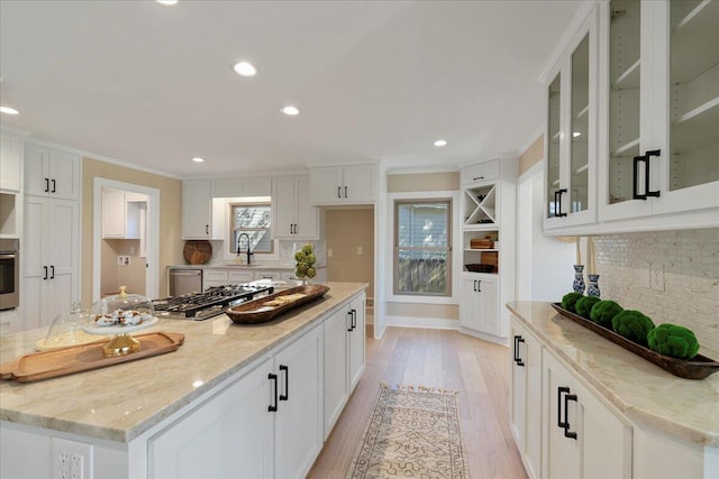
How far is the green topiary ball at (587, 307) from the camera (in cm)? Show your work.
Edges: (591, 296), (581, 317)
Actual size ≈ 11.8 cm
Size in pixels = √((591 − 581)² + (317 − 296)²) = 23 px
Focal length ≈ 330 px
Depth = focal length × actual size / size in pixels = 330 × 11.8 / 23 = 169.3 cm
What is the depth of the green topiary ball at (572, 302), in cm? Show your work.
Edges: (576, 291), (566, 310)
Actual size ≈ 11.8 cm
Size in pixels = √((576 − 566)² + (310 − 291)²) = 21 px
Depth = focal length × actual size / size in pixels = 330 × 11.8 / 21 = 185.4 cm
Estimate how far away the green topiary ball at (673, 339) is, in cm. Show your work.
Edges: (647, 335), (699, 347)
Actual size ≈ 16.8 cm
Size in pixels = √((699 − 647)² + (347 − 335)²) = 53 px
Depth = focal length × actual size / size in pixels = 330 × 16.8 / 53 = 104.6 cm
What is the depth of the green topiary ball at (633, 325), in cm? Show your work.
Edges: (614, 316), (649, 333)
Actual size ≈ 15.1 cm
Size in pixels = √((649 − 614)² + (333 − 316)²) = 39 px
Depth = focal length × actual size / size in pixels = 330 × 15.1 / 39 = 127.8 cm
